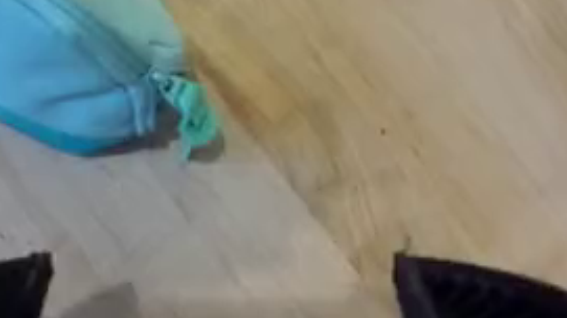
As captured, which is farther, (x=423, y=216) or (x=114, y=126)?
(x=423, y=216)

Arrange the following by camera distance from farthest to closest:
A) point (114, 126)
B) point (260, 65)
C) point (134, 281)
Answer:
point (260, 65) → point (134, 281) → point (114, 126)

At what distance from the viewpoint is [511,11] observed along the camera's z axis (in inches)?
14.96

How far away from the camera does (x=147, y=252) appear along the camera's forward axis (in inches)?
13.19

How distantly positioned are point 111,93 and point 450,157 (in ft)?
0.543

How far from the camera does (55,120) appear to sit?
301 millimetres

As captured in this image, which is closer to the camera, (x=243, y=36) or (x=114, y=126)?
(x=114, y=126)

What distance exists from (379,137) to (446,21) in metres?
0.065

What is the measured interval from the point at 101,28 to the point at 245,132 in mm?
105

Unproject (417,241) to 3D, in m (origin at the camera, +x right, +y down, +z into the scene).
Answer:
(0.061, 0.038, 0.357)

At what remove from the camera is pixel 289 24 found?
361 millimetres

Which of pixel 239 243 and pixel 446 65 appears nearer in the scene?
pixel 239 243

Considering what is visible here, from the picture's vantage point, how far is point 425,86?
36.8 centimetres

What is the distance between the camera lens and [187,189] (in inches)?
13.46

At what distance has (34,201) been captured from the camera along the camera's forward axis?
1.082 ft

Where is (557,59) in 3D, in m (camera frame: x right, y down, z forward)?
(0.129, -0.047, 0.381)

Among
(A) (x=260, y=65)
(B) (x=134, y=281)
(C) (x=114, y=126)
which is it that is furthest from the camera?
(A) (x=260, y=65)

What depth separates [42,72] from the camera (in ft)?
0.897

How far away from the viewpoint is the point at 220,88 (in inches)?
13.82

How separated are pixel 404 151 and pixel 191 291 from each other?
4.63 inches

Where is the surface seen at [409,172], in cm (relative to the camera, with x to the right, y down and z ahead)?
(5.7, 0.7, 36.0)

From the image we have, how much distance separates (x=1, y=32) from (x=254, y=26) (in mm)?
129

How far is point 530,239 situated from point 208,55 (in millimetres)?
172
